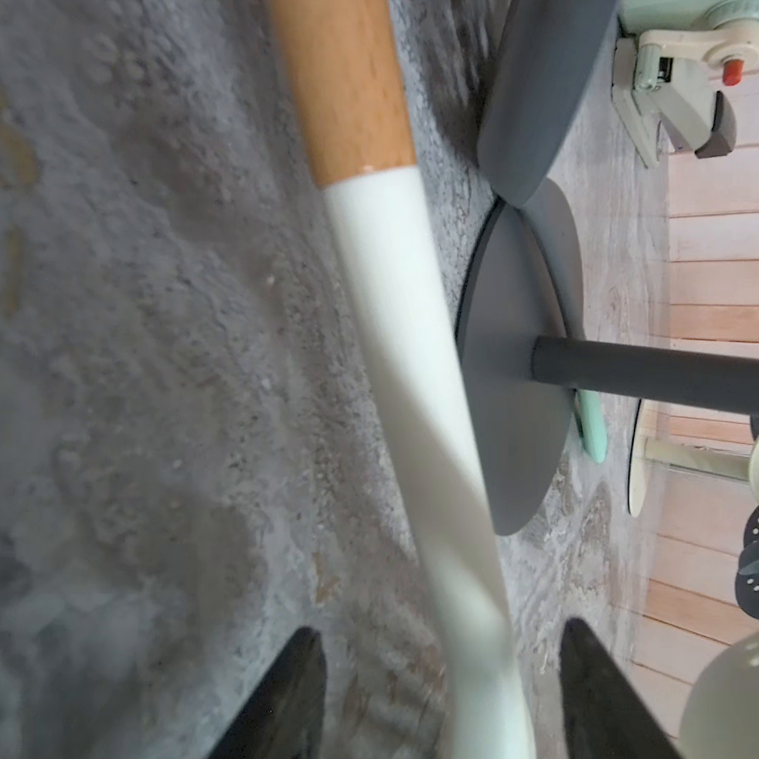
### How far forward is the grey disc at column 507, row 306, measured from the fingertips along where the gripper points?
10.9 cm

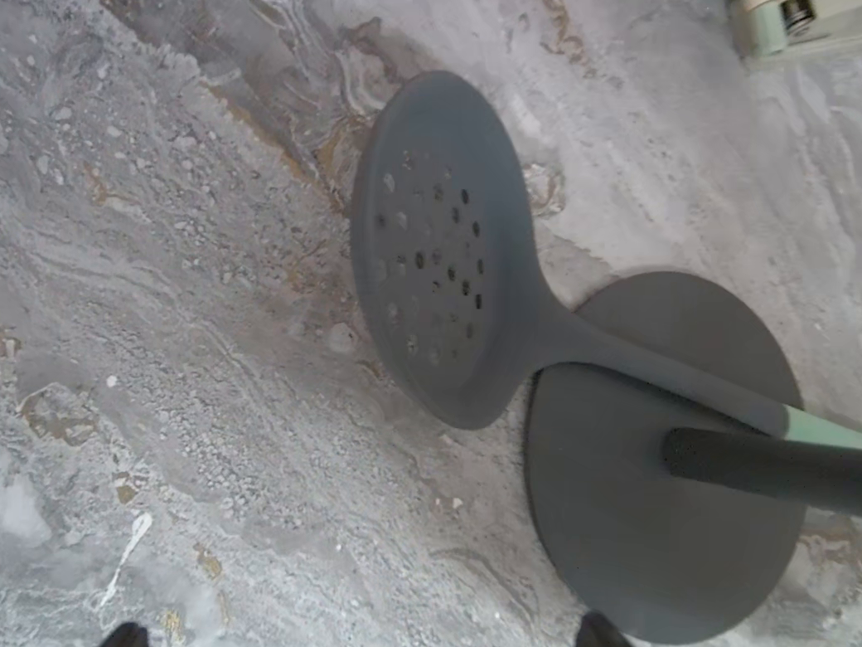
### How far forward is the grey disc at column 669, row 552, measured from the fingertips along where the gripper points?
9.4 cm

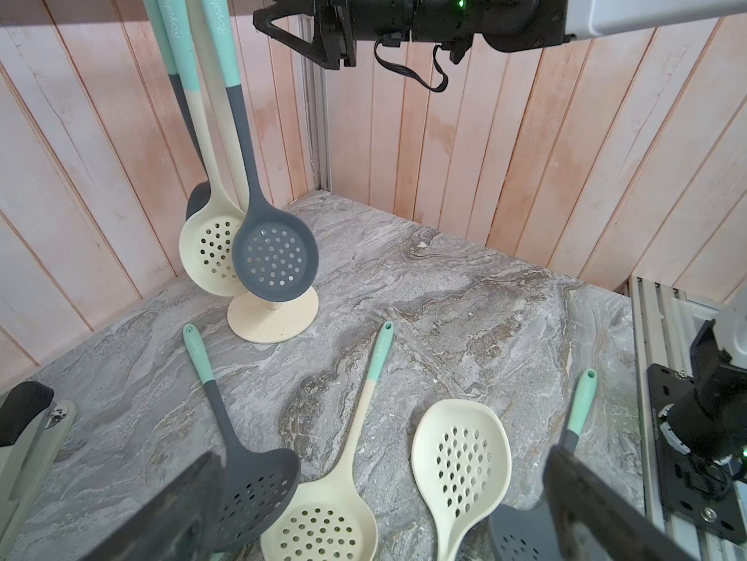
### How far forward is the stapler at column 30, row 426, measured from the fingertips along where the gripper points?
16.7 cm

